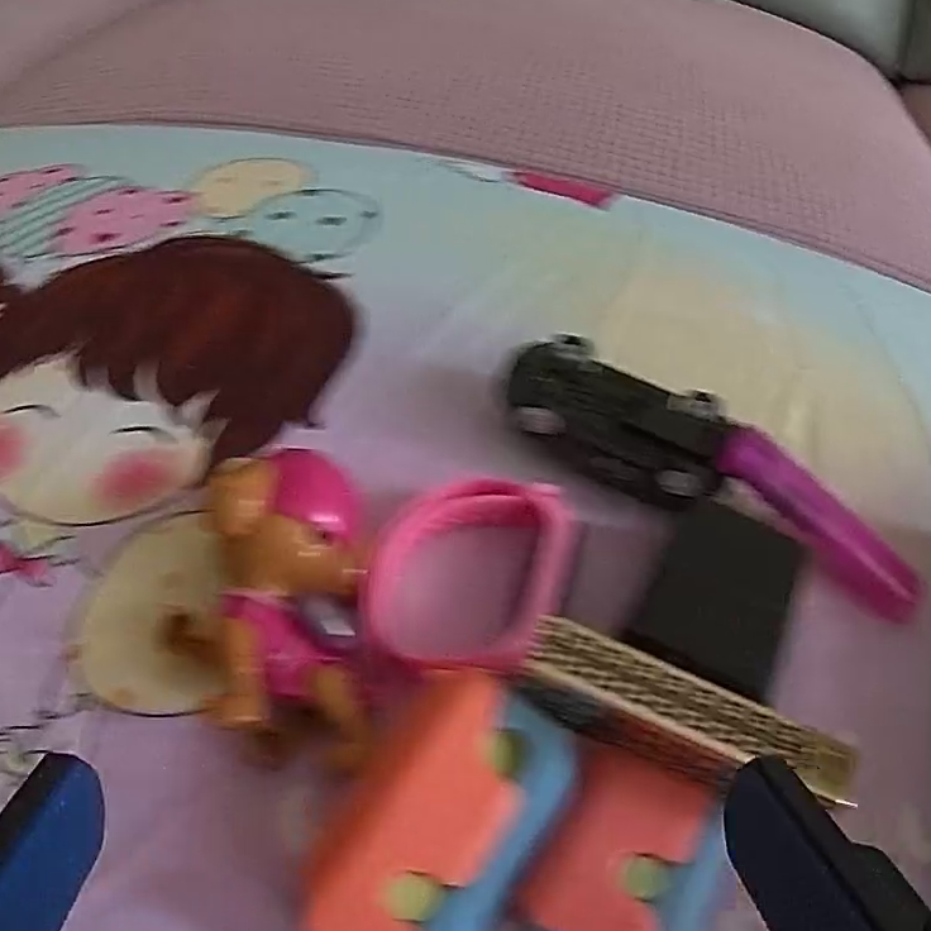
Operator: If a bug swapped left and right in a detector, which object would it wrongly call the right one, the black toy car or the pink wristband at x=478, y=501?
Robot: the pink wristband
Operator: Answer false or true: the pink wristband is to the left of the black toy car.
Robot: true
